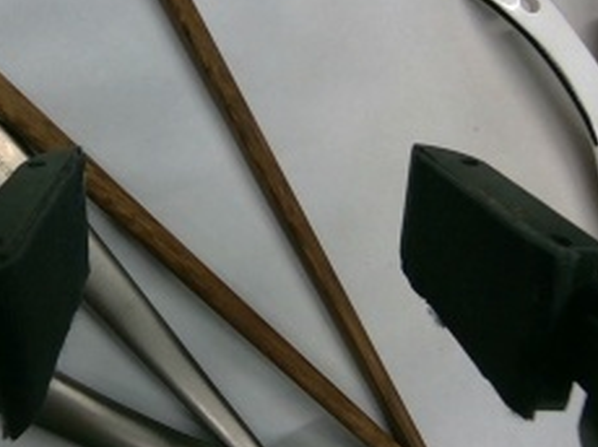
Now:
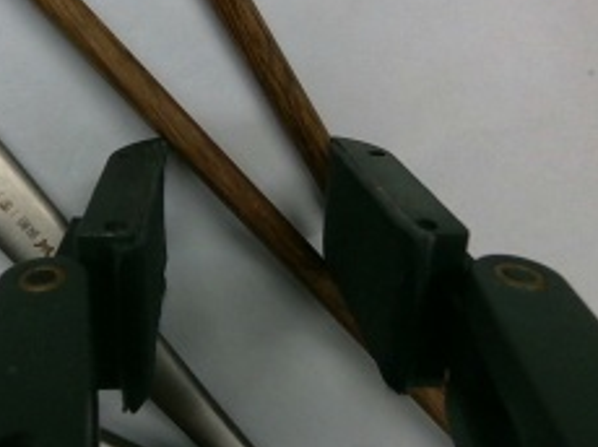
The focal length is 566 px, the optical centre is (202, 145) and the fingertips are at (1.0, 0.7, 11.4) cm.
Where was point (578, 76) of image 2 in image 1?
[467, 131]
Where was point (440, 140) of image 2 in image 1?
[373, 177]
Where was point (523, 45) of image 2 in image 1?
[430, 106]
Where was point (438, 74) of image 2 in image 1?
[371, 125]
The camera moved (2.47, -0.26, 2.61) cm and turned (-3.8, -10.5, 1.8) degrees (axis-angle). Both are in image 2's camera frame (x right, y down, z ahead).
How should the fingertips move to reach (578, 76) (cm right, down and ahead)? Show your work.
Same point in image 1: (467, 131)
Lens distortion: small
With the camera's turn undone = (467, 131) rotated by (3.8, 10.5, -1.8) degrees = (607, 78)
Parallax in x = 607 - 578 = 29 px
Pixels from centre = 607 - 202 = 405 px
Depth = (focal length * move right - pixels from centre * move ahead) / parallax = (566 * 2.47 - 405 * 2.61) / 29 = (1398.02 - 1057.05) / 29 = 340.97 / 29 = 11.8 cm
Right of the camera = (x - centre x) * depth / focal length = (578 - 202) * 11.8 / 566 = 7.8 cm
Down from the camera = (y - centre y) * depth / focal length = (76 - 145) * 11.8 / 566 = -1.4 cm
Offset = (right, down, depth) - fingertips = (7.8, -1.4, 11.8) - (1.0, 0.7, 11.4) = (6.8, -2.1, 0.4) cm
If I closed now, would that point be between the fingertips? no
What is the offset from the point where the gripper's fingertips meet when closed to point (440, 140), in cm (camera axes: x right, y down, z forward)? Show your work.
Same point in image 1: (373, 177)
Lens distortion: small
With the camera's turn undone = (373, 177) rotated by (3.8, 10.5, -1.8) degrees = (494, 133)
Parallax in x = 494 - 440 = 54 px
Pixels from centre = 494 - 202 = 292 px
Depth = (focal length * move right - pixels from centre * move ahead) / parallax = (566 * 2.47 - 292 * 2.61) / 54 = (1398.02 - 762.12) / 54 = 635.9 / 54 = 11.8 cm
Right of the camera = (x - centre x) * depth / focal length = (440 - 202) * 11.8 / 566 = 5.0 cm
Down from the camera = (y - centre y) * depth / focal length = (140 - 145) * 11.8 / 566 = -0.1 cm
Offset = (right, down, depth) - fingertips = (5.0, -0.1, 11.8) - (1.0, 0.7, 11.4) = (4.0, -0.8, 0.4) cm
If I closed now, would that point be between the fingertips? maybe
